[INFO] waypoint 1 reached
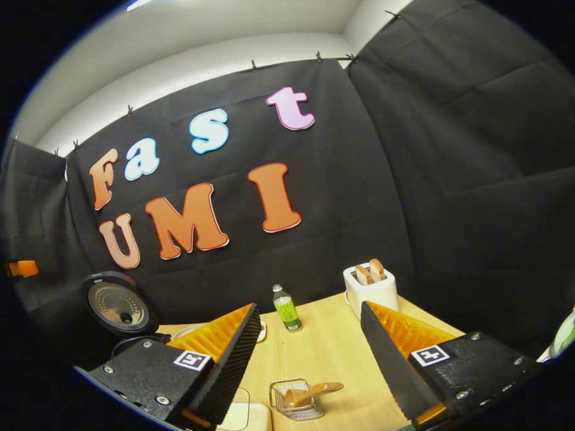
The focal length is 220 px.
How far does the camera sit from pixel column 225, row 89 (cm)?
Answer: Roughly 86.0 cm
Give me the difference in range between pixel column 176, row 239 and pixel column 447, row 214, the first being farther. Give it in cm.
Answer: Roughly 23.3 cm
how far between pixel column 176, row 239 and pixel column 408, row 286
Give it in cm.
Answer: Roughly 112.2 cm
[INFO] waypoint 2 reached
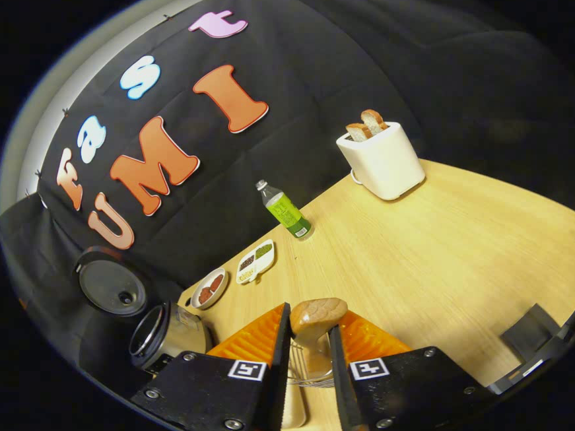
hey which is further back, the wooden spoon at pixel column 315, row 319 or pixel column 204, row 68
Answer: Pixel column 204, row 68
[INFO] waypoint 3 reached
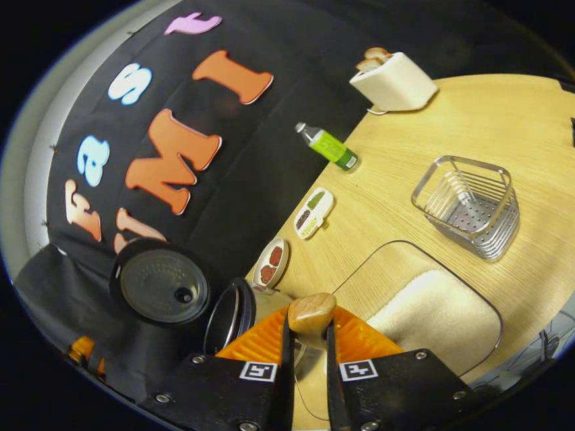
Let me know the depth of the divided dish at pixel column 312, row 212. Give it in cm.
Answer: Roughly 61.7 cm
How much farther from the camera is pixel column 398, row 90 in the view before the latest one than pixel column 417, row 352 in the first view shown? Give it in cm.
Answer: 49.1 cm
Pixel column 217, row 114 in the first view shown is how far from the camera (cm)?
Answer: Roughly 86.3 cm
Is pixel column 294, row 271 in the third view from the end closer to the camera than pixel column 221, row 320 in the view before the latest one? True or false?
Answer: False
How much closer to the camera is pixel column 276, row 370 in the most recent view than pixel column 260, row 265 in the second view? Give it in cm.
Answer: 51.9 cm
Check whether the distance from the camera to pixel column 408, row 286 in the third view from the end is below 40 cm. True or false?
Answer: False
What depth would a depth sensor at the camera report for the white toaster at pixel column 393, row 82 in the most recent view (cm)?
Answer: Roughly 33.0 cm
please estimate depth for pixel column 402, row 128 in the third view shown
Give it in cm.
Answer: Roughly 43.2 cm
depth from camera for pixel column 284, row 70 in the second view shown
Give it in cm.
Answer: Roughly 56.4 cm
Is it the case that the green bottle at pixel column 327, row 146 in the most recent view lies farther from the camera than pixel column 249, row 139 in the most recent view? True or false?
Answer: False
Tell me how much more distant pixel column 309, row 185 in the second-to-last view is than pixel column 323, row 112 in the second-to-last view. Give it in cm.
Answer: Roughly 12.4 cm
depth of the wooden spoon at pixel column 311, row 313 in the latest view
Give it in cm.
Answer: Roughly 10.7 cm
